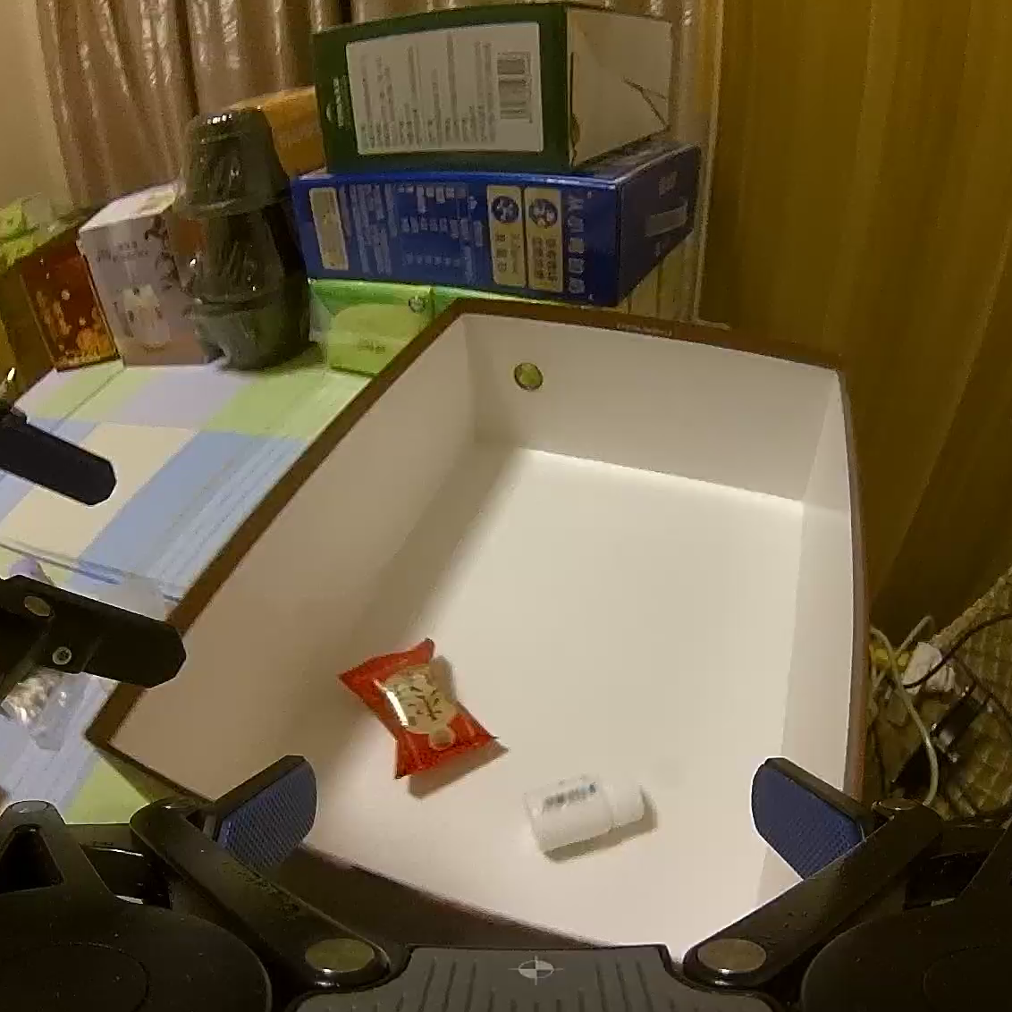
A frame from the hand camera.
Operator: With a depth crop keeping only points farther than some threshold, which of the small white bottle near <582, 805> or the dark wrapped jar could be kept while the other is removed?
A) the dark wrapped jar B) the small white bottle
Robot: A
Operator: If the arm picks up objects in order from the right of the image to the left, which does it grab first, the red snack packet near <422, 706> or the dark wrapped jar?
A) the dark wrapped jar B) the red snack packet
Robot: B
Operator: If a gradient fades the image to black at its bottom edge, which of the small white bottle near <582, 805> or the dark wrapped jar would be dimmed more?
A) the small white bottle B) the dark wrapped jar
Robot: A
Operator: In a depth map from this camera where larger values mean farther, would the dark wrapped jar have a larger value than the red snack packet near <422, 706>?
A) yes B) no
Robot: A
Operator: Is pulling the small white bottle near <582, 805> to the left in the photo a way to move it away from the dark wrapped jar?
A) yes B) no
Robot: B
Operator: If the small white bottle near <582, 805> and the red snack packet near <422, 706> traded places, would the red snack packet near <422, 706> end up to the right or left of the small white bottle near <582, 805>?
A) left B) right
Robot: B
